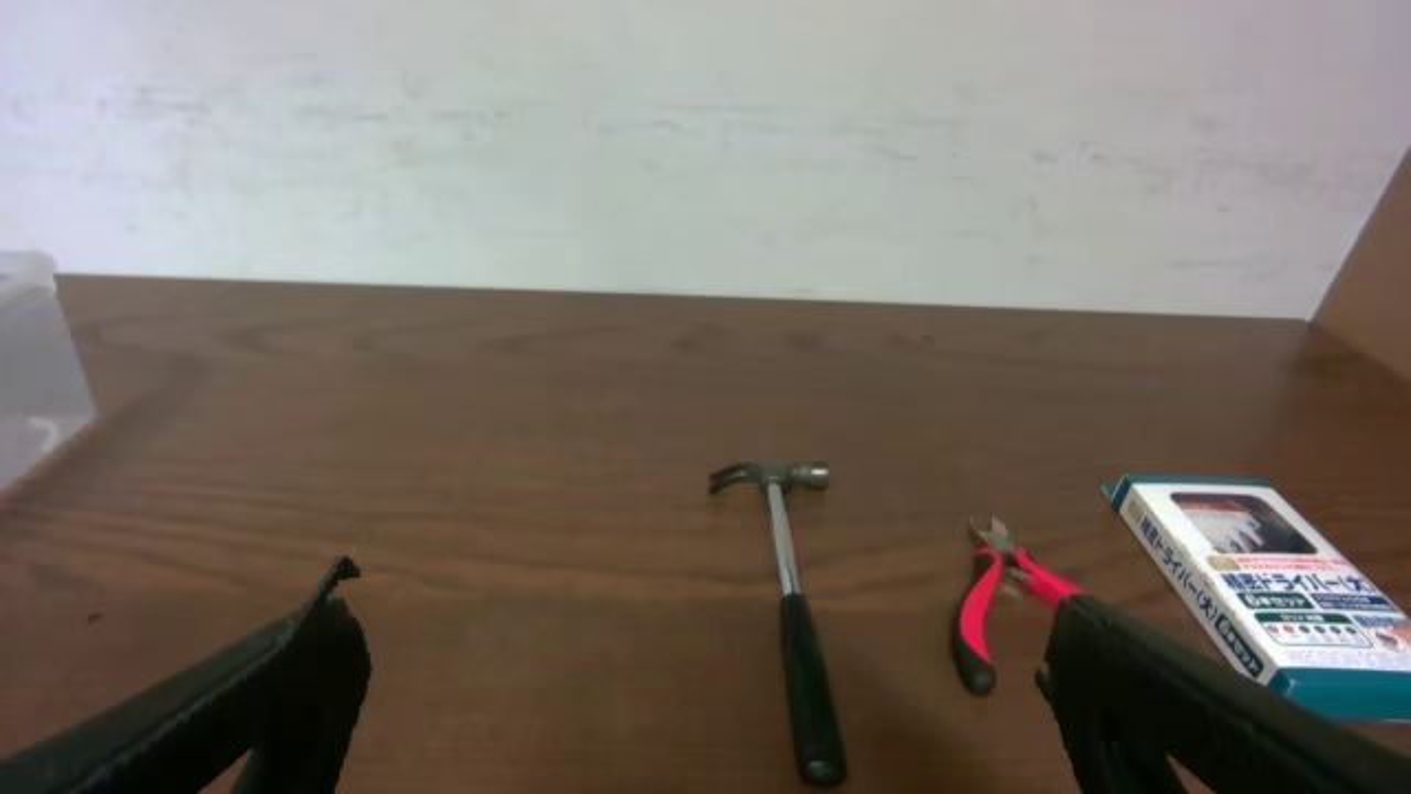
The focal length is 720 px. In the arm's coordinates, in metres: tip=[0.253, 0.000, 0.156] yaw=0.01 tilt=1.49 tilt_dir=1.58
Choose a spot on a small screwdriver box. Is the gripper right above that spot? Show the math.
Small screwdriver box: at (1306, 627)
Where the gripper would land: below the image
Offset right in the image ≈ 0.253 m
Offset up in the image ≈ 0.144 m
Image right, in the arm's axes = (cos(yaw), sin(yaw)) = (cos(0.01), sin(0.01)) = (1.000, 0.010)
Image up, in the arm's axes = (-sin(yaw), cos(yaw)) = (-0.010, 1.000)
Move = offset right * image right + offset up * image up = 0.253 * (1.000, 0.010) + 0.144 * (-0.010, 1.000) = (0.252, 0.147) m
Target = tip + move = (0.253, 0.000) + (0.252, 0.147) = (0.505, 0.147) m
Distance to move = sqrt(0.252^2 + 0.147^2) = 0.292 m
Lined up (within 0.02 m)? 0.292 >= 0.02, so no
